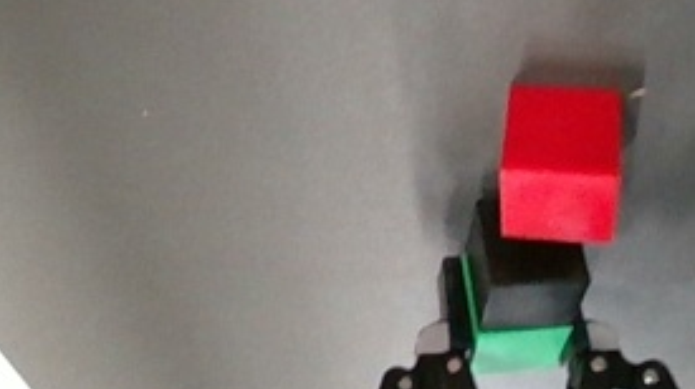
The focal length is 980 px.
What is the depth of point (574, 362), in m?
0.320
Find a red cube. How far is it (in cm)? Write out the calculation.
Pixel: (559, 147)
Edge pixels: (558, 241), (564, 89)
Size in pixels = √((564 - 558)² + (241 - 89)²) = 152 px
Actual size ≈ 4.6 cm
Distance = focal length × actual size / size in pixels = 980 × 4.6 / 152 = 29.7 cm
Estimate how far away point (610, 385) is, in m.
0.304
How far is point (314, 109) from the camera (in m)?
0.334
